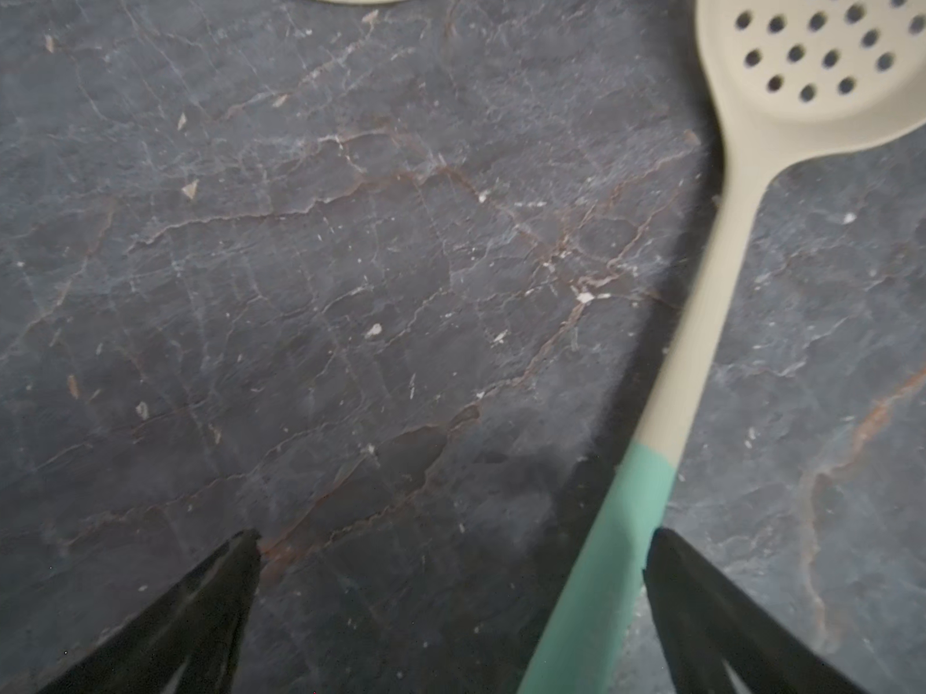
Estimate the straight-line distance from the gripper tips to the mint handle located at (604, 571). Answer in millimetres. 38
